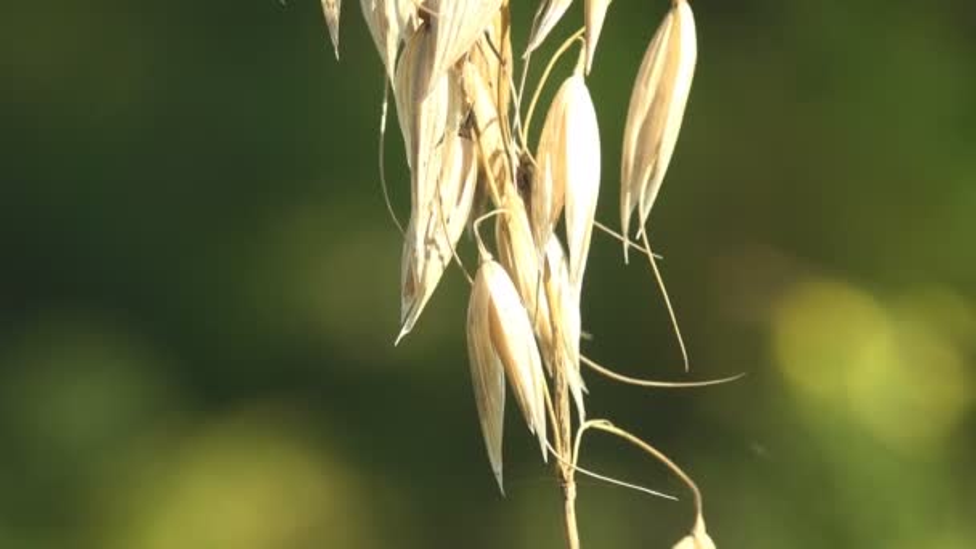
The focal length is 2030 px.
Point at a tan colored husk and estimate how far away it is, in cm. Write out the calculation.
Position in the image: (439, 215)
Edges: (397, 341), (458, 87)
Size in pixels = √((458 − 397)² + (341 − 87)²) = 261 px
Real size ≈ 2.6 cm
Depth = focal length × real size ÷ size in pixels = 2030 × 2.6 ÷ 261 = 20.2 cm
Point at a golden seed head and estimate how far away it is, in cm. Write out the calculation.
Position in the image: (508, 342)
Edges: (480, 265), (544, 458)
Size in pixels = √((544 − 480)² + (458 − 265)²) = 203 px
Real size ≈ 2.0 cm
Depth = focal length × real size ÷ size in pixels = 2030 × 2.0 ÷ 203 = 20.0 cm
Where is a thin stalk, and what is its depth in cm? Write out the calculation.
Position in the image: (666, 299)
Edges: (642, 231), (689, 370)
Size in pixels = √((689 − 642)² + (370 − 231)²) = 147 px
Real size ≈ 1.3 cm
Depth = focal length × real size ÷ size in pixels = 2030 × 1.3 ÷ 147 = 18.0 cm
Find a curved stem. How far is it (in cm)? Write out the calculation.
Position in the image: (655, 382)
Edges: (580, 360), (744, 376)
Size in pixels = √((744 − 580)² + (376 − 360)²) = 165 px
Real size ≈ 1.6 cm
Depth = focal length × real size ÷ size in pixels = 2030 × 1.6 ÷ 165 = 19.7 cm
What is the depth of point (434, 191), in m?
0.196
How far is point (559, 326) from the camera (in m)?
0.195
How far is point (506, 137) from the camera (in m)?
0.193
